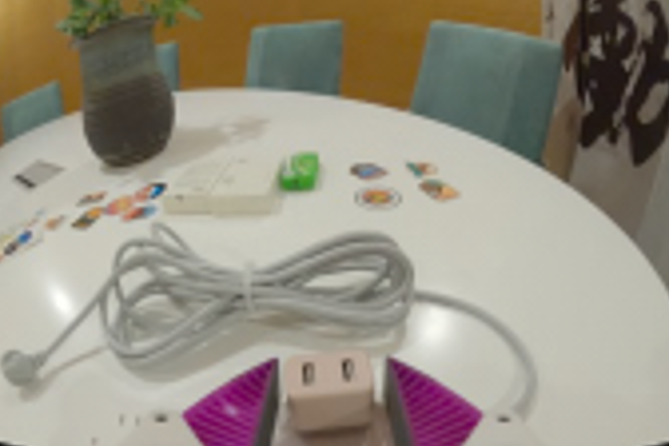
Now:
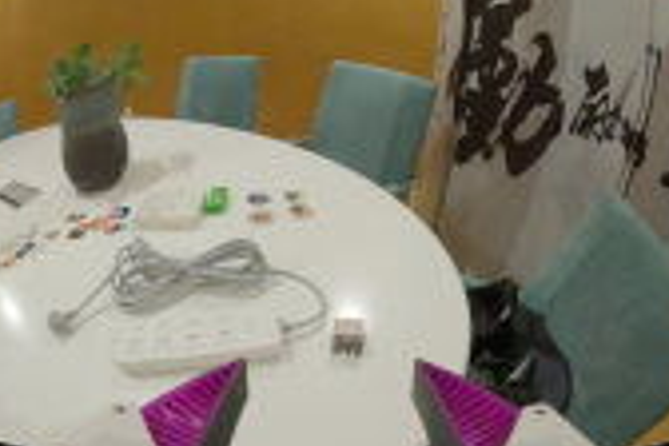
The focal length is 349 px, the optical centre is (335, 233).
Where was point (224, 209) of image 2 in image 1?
[315, 183]
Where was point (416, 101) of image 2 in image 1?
[541, 65]
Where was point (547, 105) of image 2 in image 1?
[666, 83]
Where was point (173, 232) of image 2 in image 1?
[229, 220]
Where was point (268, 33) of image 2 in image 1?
[343, 11]
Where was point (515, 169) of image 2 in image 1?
[639, 156]
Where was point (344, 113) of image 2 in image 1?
[451, 80]
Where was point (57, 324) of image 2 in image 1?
[15, 373]
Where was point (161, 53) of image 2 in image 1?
[225, 37]
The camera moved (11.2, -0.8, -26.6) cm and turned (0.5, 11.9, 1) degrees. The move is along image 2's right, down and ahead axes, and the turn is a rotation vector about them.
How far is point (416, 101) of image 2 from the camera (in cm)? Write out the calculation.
Match in image 1: (541, 65)
Lens distortion: too large to triangulate
Depth ~ 111.1 cm
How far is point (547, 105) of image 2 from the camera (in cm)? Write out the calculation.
Match in image 1: (666, 83)
Lens distortion: too large to triangulate
Depth ~ 110.8 cm
